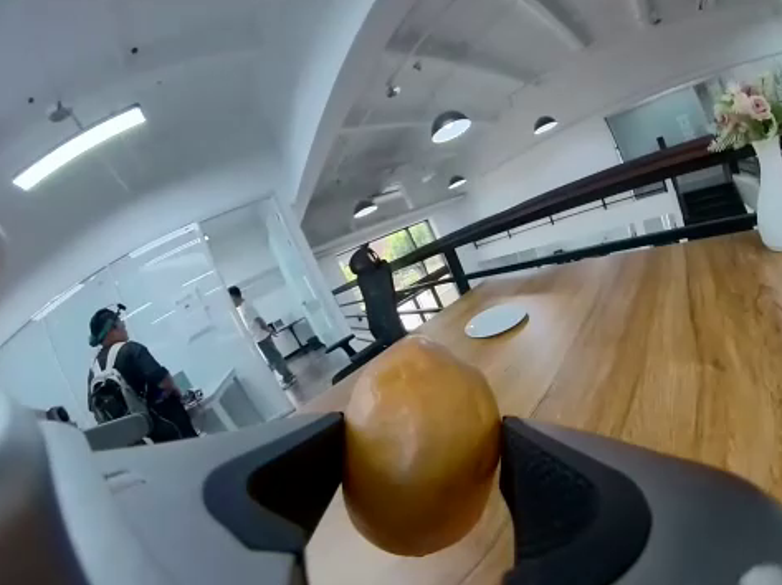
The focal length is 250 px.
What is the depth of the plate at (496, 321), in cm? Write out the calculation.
Real size ≈ 15.4 cm
Opposite edges: (466, 335), (521, 307)
Apparent size = sqrt((521 - 466)^2 + (335 - 307)^2) = 62 px
Distance from the camera = focal length * real size / apparent size = 250 * 15.4 / 62 = 62.1 cm
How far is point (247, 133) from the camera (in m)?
2.50
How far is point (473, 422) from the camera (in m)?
0.08
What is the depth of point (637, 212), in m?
4.32
